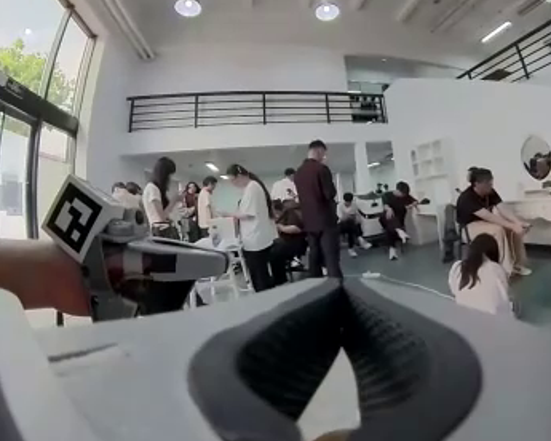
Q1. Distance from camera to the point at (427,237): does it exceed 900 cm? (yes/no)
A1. no

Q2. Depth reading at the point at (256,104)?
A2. 508 cm

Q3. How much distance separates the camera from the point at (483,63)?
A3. 324 cm

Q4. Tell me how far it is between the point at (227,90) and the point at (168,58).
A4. 176 cm

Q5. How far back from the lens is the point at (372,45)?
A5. 509 cm

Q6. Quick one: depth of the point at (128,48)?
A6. 451 cm

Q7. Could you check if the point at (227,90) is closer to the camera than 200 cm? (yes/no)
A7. no

